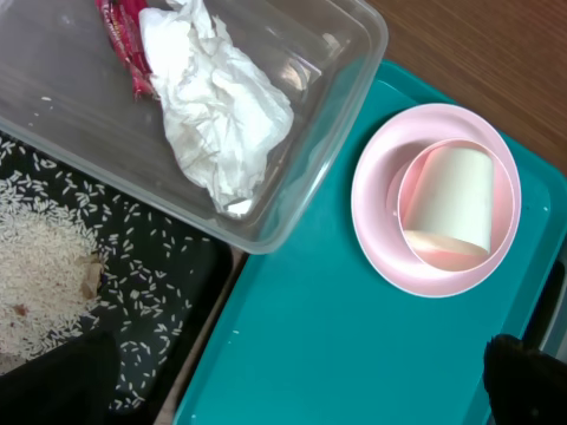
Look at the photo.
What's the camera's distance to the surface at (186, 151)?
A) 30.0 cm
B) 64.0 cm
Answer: A
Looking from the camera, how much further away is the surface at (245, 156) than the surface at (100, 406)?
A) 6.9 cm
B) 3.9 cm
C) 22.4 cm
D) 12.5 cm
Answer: C
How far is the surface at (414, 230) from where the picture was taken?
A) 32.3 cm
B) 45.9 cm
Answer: A
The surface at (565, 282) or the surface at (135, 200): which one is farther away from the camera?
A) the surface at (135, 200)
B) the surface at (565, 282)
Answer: B
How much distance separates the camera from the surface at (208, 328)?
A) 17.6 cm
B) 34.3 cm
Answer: B
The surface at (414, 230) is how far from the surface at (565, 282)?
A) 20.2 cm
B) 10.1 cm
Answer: A
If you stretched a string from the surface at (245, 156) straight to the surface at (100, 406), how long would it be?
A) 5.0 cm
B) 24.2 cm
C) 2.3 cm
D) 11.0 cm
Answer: B
